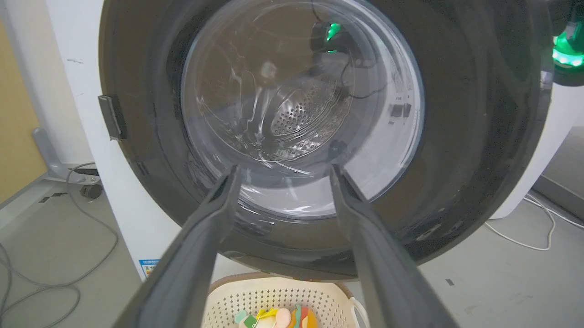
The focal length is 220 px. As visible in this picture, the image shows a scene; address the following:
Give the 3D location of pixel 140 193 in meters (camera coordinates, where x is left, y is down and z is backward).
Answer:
(0.259, 0.062, -0.385)

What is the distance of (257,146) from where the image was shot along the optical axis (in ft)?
1.332

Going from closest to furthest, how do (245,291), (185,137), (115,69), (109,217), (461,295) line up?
(115,69) < (185,137) < (245,291) < (461,295) < (109,217)

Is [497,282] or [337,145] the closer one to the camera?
[337,145]

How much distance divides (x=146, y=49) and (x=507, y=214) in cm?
125.7

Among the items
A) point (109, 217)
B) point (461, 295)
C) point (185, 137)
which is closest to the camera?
point (185, 137)

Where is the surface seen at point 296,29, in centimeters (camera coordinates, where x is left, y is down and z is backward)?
(-1.1, -18.6, -31.8)

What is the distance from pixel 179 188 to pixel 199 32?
0.756 ft

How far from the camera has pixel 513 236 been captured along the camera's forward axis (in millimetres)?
780

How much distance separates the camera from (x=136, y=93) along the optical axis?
0.938ft

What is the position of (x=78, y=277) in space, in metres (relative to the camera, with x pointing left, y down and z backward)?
(0.558, 0.317, -0.561)

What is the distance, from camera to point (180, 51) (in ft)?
0.967

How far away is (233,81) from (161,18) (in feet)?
0.393

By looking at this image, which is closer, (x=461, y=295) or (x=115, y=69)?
(x=115, y=69)

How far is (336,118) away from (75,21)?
1.273 feet

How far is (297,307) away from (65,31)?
594mm

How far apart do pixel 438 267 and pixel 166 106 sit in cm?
83.4

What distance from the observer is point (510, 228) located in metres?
0.819

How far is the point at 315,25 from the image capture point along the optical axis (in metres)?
0.315

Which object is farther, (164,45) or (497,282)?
(497,282)

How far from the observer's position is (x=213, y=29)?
0.299 metres

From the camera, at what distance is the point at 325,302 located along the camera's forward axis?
0.467 meters

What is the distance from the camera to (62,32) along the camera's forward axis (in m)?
0.259
